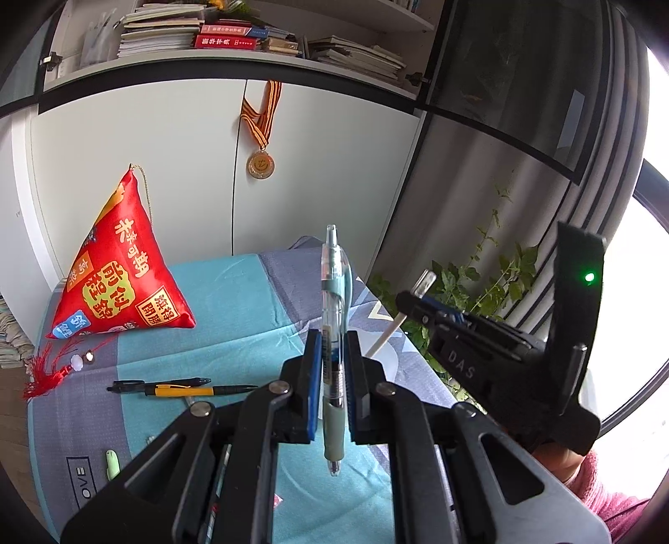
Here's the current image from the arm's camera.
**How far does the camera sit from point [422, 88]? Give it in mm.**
601 mm

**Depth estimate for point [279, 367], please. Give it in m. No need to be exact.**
0.29 m

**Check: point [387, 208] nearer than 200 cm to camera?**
yes

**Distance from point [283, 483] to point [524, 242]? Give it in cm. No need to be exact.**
73 cm

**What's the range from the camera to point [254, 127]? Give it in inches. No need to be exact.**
18 in

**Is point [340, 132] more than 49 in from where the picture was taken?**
no

